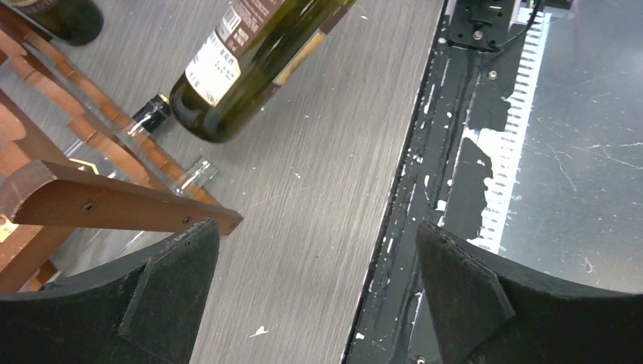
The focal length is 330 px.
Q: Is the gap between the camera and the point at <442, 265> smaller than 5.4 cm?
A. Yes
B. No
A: B.
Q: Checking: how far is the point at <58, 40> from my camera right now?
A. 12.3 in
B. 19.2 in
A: B.
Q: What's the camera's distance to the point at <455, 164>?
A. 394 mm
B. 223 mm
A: A.
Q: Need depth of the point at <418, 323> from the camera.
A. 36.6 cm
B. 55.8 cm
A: A.
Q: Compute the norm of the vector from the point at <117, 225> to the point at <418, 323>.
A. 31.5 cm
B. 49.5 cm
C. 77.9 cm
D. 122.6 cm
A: A.
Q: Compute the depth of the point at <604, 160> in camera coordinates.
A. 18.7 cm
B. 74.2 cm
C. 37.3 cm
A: C.
